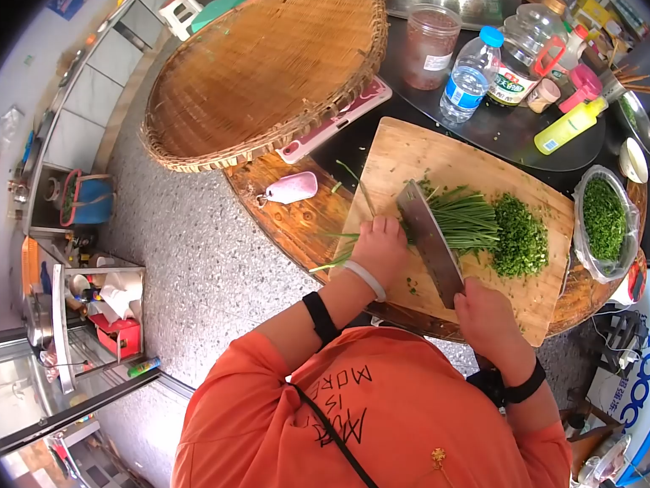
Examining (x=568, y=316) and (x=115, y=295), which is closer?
(x=568, y=316)

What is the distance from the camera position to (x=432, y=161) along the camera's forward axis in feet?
1.309

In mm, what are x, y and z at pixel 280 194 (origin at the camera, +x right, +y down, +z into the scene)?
(-80, -87, 451)

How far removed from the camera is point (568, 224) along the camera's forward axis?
346mm

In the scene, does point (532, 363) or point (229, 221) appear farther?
point (229, 221)

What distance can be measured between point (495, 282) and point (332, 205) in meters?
0.317

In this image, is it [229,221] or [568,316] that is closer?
[568,316]

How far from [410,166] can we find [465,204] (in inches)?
4.36

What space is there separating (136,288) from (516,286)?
6.222 feet

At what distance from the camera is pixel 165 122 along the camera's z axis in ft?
1.559

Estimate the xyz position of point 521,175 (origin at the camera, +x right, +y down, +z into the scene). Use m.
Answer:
(0.350, -0.132, 0.358)

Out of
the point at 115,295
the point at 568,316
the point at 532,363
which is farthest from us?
the point at 115,295

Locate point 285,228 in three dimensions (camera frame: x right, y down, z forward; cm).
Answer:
(-7.1, -2.8, 46.3)

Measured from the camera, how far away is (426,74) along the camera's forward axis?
1.249 ft

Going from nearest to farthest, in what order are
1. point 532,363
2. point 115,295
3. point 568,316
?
point 532,363 < point 568,316 < point 115,295

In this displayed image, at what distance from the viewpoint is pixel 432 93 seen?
0.424 meters

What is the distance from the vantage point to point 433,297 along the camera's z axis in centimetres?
39.1

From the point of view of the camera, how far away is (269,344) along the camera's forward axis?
0.920ft

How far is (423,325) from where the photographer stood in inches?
16.17

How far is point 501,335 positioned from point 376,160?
0.326 metres

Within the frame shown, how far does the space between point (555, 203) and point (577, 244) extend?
0.318ft

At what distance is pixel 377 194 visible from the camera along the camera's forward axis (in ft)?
1.352

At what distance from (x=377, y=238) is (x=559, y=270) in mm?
386
